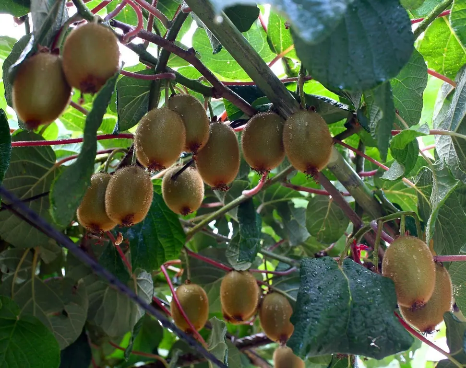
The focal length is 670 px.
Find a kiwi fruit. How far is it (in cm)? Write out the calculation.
Location: (40, 90)
Edge pixels: (33, 128), (46, 51)
Apparent size = √((46 - 33)² + (128 - 51)²) = 78 px
True size ≈ 6.5 cm
Depth = focal length · true size / apparent size = 670 · 6.5 / 78 = 55.8 cm
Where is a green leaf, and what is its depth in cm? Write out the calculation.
Location: (83, 164)
Edge pixels: (58, 224), (117, 73)
Apparent size = √((117 - 58)² + (224 - 73)²) = 162 px
True size ≈ 13.6 cm
Depth = focal length · true size / apparent size = 670 · 13.6 / 162 = 56.2 cm
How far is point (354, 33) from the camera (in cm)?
53.3
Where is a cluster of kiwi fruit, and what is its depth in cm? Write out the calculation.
Location: (64, 74)
Edge pixels: (16, 111), (114, 35)
Apparent size = √((114 - 16)² + (111 - 35)²) = 124 px
True size ≈ 10.3 cm
Depth = focal length · true size / apparent size = 670 · 10.3 / 124 = 55.7 cm
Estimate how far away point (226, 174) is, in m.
0.676
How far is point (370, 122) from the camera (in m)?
0.708
